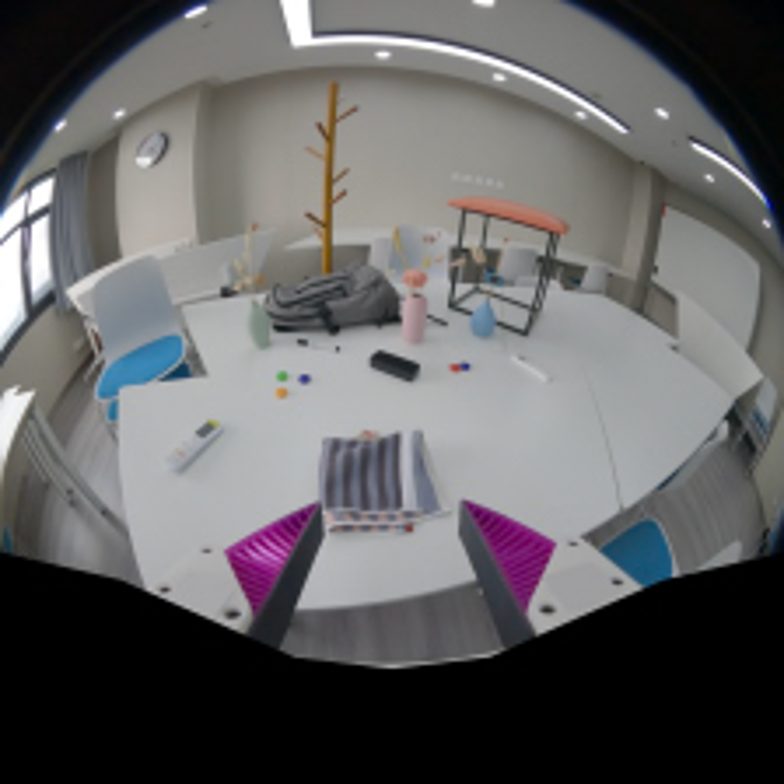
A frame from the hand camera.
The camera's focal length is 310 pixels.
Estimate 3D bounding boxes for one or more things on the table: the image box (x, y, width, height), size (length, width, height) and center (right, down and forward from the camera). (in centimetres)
- striped folded cloth: [318, 430, 130, 102]; [20.9, 18.1, 4.1]; [-2.2, 15.6, 52.4] cm

